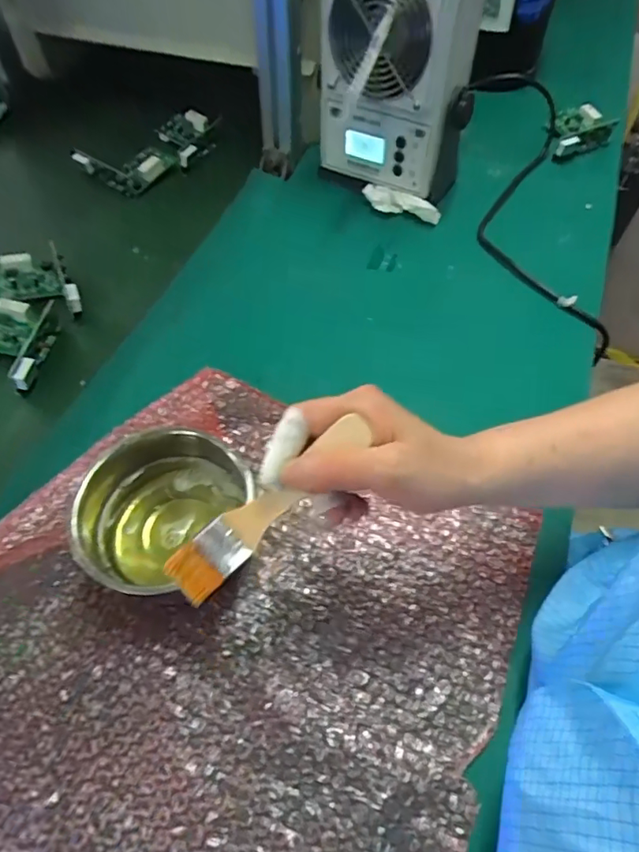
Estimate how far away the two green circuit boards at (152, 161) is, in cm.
73.1
